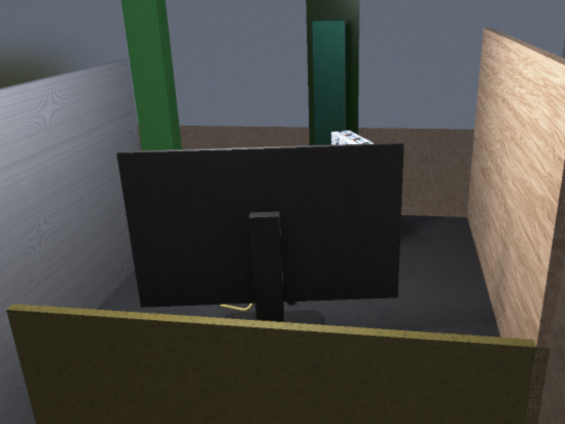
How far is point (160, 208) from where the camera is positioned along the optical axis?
103.9 centimetres

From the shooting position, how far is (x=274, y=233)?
1025 mm

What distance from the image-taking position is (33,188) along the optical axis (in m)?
1.323

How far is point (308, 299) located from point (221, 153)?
0.342 m

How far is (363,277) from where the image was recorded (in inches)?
42.79

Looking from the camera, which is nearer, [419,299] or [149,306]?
[149,306]

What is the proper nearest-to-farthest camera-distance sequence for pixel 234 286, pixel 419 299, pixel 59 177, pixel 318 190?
pixel 318 190
pixel 234 286
pixel 419 299
pixel 59 177

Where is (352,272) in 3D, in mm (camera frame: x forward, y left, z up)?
(1083, -138, -119)

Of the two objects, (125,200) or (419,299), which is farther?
(419,299)

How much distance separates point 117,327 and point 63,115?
689 mm

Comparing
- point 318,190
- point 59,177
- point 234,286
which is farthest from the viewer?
point 59,177

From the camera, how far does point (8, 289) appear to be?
1254mm

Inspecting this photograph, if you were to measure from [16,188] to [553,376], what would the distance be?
74.15 inches

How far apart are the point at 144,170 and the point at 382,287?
50.9 cm

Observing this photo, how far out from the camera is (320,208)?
3.394 ft

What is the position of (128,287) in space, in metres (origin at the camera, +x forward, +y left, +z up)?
(1.372, 0.377, -0.185)

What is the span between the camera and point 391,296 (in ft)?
3.617

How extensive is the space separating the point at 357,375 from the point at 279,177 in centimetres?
37.3

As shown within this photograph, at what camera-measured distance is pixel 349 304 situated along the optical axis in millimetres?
1249

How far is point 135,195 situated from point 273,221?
0.848ft

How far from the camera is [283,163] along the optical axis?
1.003m

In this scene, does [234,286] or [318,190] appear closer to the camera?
[318,190]

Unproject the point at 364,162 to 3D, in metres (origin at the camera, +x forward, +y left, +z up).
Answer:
(1.000, -0.150, 0.091)
